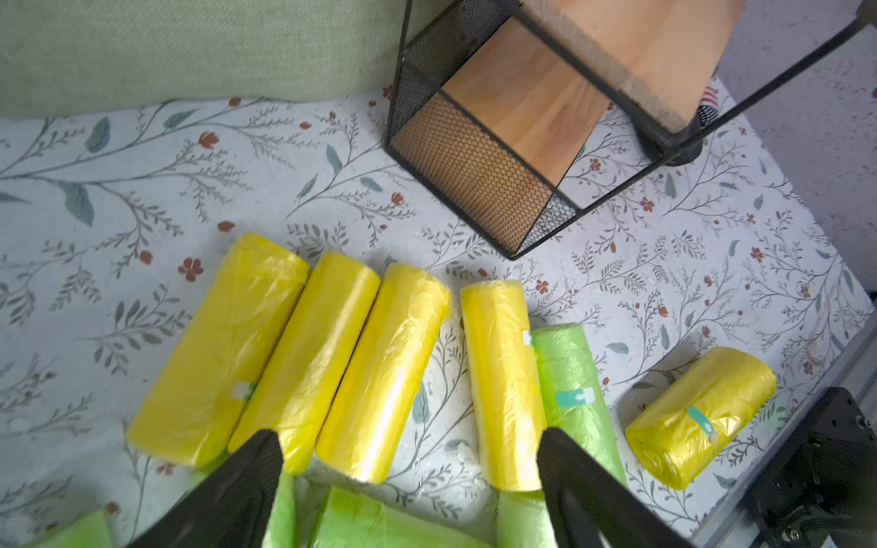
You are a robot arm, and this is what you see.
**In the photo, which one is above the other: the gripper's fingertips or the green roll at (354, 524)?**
the gripper's fingertips

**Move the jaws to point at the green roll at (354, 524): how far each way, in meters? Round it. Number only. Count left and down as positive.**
[0.04, 0.12]

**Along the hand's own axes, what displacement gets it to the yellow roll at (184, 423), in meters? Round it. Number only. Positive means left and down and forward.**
[0.13, 0.06, 0.06]

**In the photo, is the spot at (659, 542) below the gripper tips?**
yes

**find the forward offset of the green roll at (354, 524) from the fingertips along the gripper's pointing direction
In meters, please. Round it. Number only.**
0.04

